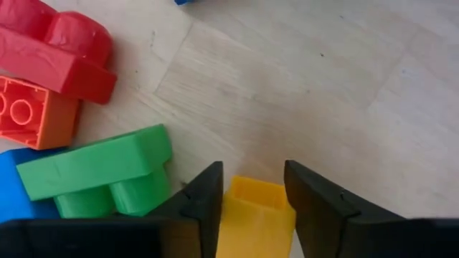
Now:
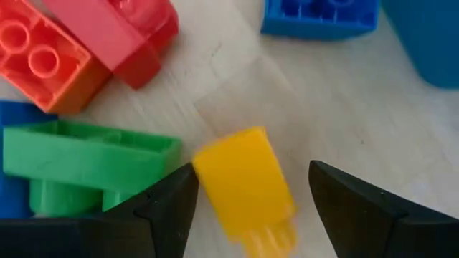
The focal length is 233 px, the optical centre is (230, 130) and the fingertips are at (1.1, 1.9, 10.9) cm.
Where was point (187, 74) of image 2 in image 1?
[138, 71]
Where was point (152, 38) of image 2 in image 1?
[88, 55]
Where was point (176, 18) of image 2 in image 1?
[104, 30]
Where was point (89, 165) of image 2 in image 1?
[84, 169]
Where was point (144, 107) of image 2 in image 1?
[117, 115]
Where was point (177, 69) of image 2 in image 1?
[128, 71]
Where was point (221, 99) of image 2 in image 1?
[174, 79]
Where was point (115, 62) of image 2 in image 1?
[59, 87]
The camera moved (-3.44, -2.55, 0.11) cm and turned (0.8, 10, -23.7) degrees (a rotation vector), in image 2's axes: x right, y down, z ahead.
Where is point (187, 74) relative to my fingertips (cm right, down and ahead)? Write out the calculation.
Match in image 1: (138, 71)
Lens distortion: small
With the camera's turn undone = (138, 71) rotated by (-0.8, -10, 23.7) degrees = (123, 27)
Parallax in x = 123 − 187 = -64 px
Pixels from centre = 123 − 230 = -107 px
Depth = (focal length × move right − pixels from centre × move ahead) / parallax = (233 × (-3.44) − (-107) × 0.11) / (-64) = (-801.52 − (-11.77)) / (-64) = -789.75 / (-64) = 12.3 cm
Right of the camera = (x − centre x) × depth / focal length = (187 − 230) × 12.3 / 233 = -2.3 cm
Down from the camera = (y − centre y) × depth / focal length = (74 − 130) × 12.3 / 233 = -3.0 cm
From the fingertips = (right, down, depth) − fingertips = (-2.3, -3.0, 12.3) − (1.1, 1.9, 10.9) = (-3.4, -4.9, 1.4) cm
Would the fingertips close on that exact spot? no
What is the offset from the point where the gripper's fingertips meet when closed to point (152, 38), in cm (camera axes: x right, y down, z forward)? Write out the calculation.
Match in image 1: (88, 55)
Lens distortion: small
With the camera's turn undone = (88, 55) rotated by (-0.8, -10, 23.7) degrees = (77, -15)
Parallax in x = 77 − 152 = -75 px
Pixels from centre = 77 − 230 = -153 px
Depth = (focal length × move right − pixels from centre × move ahead) / parallax = (233 × (-3.44) − (-153) × 0.11) / (-75) = (-801.52 − (-16.83)) / (-75) = -784.69 / (-75) = 10.5 cm
Right of the camera = (x − centre x) × depth / focal length = (152 − 230) × 10.5 / 233 = -3.5 cm
Down from the camera = (y − centre y) × depth / focal length = (38 − 130) × 10.5 / 233 = -4.1 cm
From the fingertips = (right, down, depth) − fingertips = (-3.5, -4.1, 10.5) − (1.1, 1.9, 10.9) = (-4.6, -6.0, -0.4) cm
Would the fingertips close on that exact spot? no
